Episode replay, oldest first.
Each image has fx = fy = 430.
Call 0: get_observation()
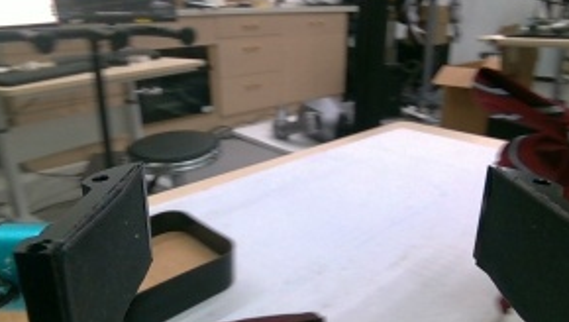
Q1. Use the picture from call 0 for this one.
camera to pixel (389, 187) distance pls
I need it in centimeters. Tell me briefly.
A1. About 50.3 cm from the camera.

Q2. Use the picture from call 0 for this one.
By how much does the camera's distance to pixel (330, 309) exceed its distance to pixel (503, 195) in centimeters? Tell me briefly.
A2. About 20.9 cm.

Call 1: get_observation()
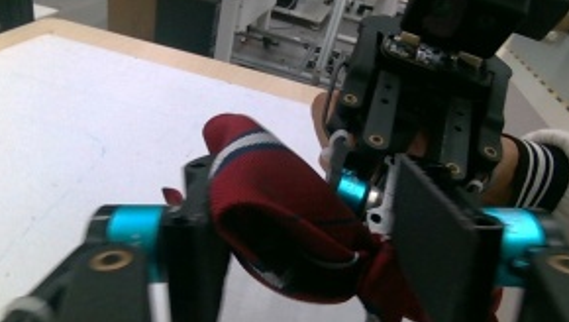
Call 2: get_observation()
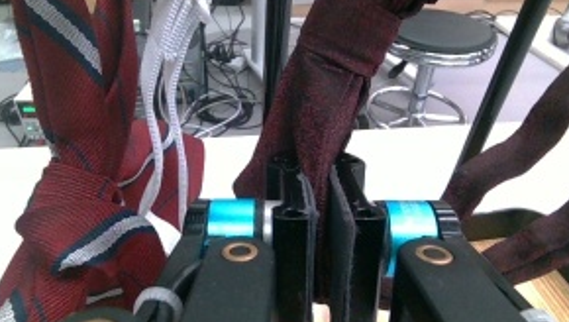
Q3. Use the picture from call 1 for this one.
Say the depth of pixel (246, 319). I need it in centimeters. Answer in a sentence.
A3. I'd say 26.1 cm.

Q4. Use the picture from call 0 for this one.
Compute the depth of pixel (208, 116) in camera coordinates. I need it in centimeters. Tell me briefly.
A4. Looks like 302.9 cm.

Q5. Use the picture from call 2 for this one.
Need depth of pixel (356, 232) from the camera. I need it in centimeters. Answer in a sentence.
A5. Pixel (356, 232) sits about 7.7 cm away.

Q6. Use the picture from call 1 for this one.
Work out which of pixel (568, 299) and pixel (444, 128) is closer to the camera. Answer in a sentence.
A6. I'd say pixel (568, 299).

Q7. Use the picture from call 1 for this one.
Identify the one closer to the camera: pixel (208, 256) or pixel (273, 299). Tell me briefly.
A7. Pixel (208, 256), I think.

